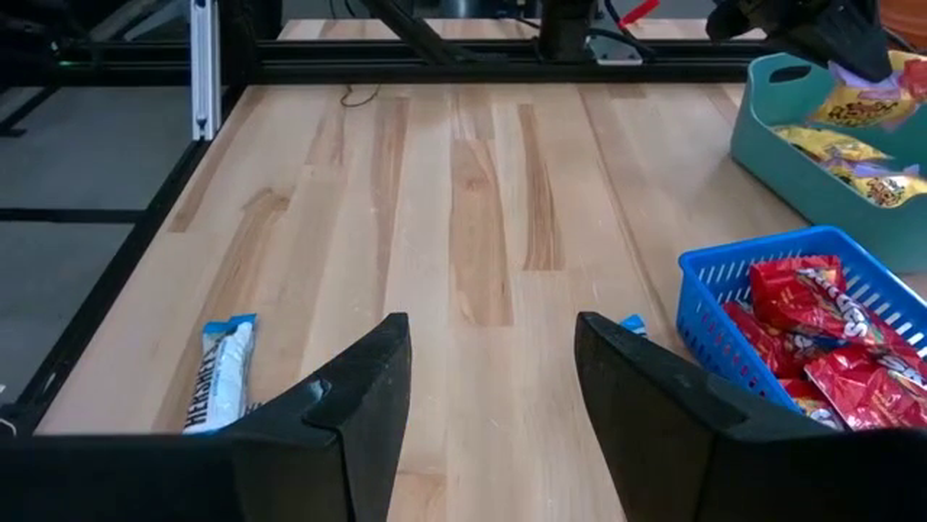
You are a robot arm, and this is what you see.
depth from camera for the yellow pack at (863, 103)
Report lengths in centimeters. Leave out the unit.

33.3

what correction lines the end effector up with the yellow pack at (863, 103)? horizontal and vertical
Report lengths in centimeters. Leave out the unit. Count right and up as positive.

[+27.7, +4.1]

